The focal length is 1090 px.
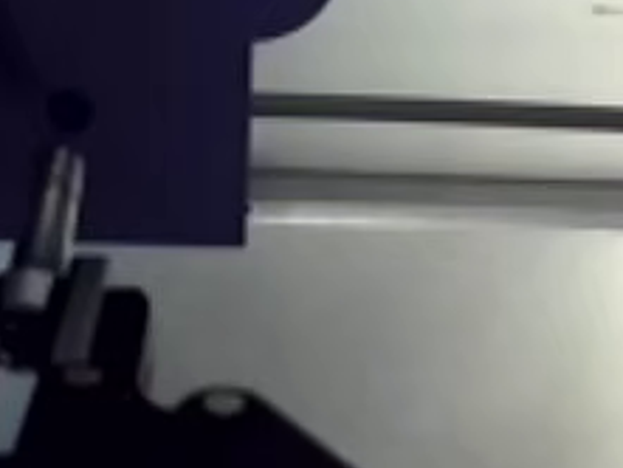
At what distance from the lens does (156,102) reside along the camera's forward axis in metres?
0.214

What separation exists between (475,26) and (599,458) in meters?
0.202

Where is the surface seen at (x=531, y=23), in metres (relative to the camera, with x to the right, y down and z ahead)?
(0.060, -0.056, 0.286)

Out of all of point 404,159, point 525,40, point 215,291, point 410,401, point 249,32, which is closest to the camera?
point 249,32

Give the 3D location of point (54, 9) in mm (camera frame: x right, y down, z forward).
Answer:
(-48, -43, 198)

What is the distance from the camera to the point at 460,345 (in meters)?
0.360

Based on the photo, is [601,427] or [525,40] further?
[601,427]

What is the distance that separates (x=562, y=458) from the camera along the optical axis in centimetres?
40.8

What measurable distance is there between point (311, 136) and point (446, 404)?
0.407 feet

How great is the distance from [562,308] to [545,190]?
4.7 cm

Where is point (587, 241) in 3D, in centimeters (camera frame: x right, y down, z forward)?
(8.6, 0.3, 32.9)

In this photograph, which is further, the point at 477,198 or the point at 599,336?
the point at 599,336

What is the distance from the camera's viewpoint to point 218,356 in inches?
14.19

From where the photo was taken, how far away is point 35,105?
21.3cm

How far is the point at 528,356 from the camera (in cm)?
36.6

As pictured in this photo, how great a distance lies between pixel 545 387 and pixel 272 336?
10.2cm

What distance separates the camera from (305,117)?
30.8cm

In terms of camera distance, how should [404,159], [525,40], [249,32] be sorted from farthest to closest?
[404,159]
[525,40]
[249,32]

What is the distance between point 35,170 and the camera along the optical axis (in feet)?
0.640

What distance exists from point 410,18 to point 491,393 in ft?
0.499

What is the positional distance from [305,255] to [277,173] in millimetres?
27

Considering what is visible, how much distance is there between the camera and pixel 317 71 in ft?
0.968

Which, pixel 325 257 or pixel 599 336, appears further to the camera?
pixel 599 336
